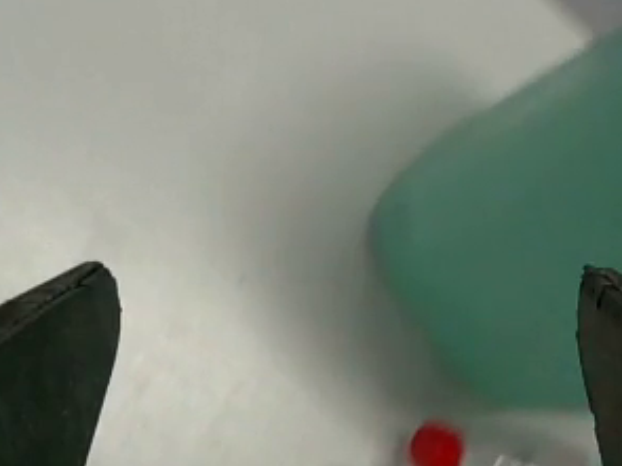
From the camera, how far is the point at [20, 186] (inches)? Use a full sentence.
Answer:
The point at [20, 186] lies at roughly 17.7 in from the camera.
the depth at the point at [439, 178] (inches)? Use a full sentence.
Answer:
The distance between the lens and the point at [439, 178] is 17.7 in.
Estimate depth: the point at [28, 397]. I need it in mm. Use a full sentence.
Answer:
The estimated depth of the point at [28, 397] from the camera is 116 mm.
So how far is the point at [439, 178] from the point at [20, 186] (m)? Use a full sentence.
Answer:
The vector from the point at [439, 178] to the point at [20, 186] has a length of 0.224 m.
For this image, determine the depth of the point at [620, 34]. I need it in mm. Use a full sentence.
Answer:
The point at [620, 34] has a depth from the camera of 359 mm.
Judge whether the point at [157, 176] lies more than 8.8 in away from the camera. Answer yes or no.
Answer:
Yes.
